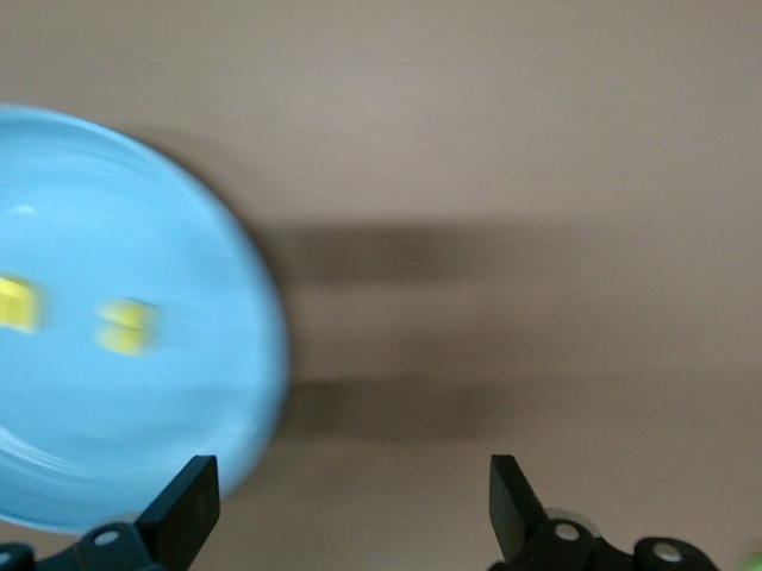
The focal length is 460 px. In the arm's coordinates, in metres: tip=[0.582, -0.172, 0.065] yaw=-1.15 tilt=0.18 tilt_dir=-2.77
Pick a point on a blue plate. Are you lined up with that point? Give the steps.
Blue plate: at (144, 347)
Where the gripper would land: (365, 373)
Error right in the image: about -0.107 m
Error up in the image: about 0.020 m
Image right, in the arm's axes = (cos(yaw), sin(yaw)) = (cos(-1.15), sin(-1.15)) = (0.408, -0.913)
Image up, in the arm's axes = (-sin(yaw), cos(yaw)) = (0.913, 0.408)
Move = error right * image right + error up * image up = -0.107 * (0.408, -0.913) + 0.020 * (0.913, 0.408) = (-0.025, 0.106) m
Target = tip + move = (0.582, -0.172) + (-0.025, 0.106) = (0.557, -0.066) m
Length of the move = sqrt((-0.025)^2 + 0.106^2) = 0.109 m
Lined up (within 0.02 m)? 0.109 >= 0.02, so no
